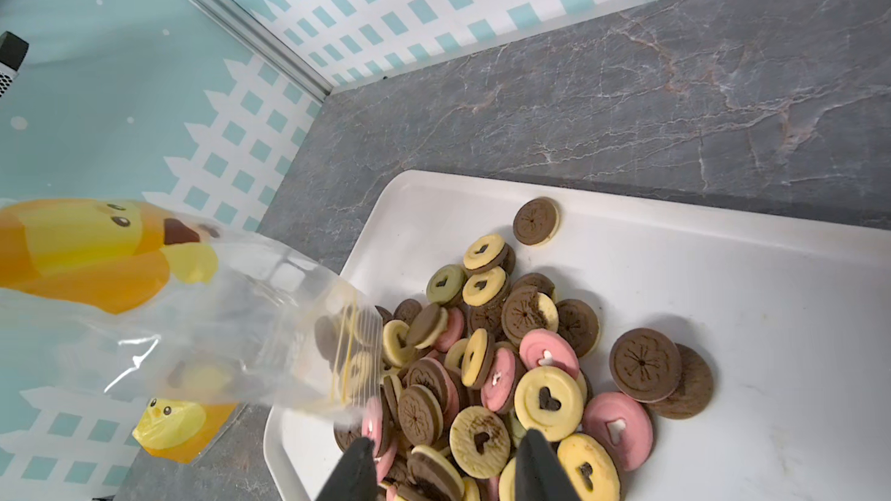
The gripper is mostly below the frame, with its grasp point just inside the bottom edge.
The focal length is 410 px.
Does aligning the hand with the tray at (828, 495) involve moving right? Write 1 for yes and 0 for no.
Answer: 1
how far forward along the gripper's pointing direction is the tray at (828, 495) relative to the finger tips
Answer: About 2.7cm.
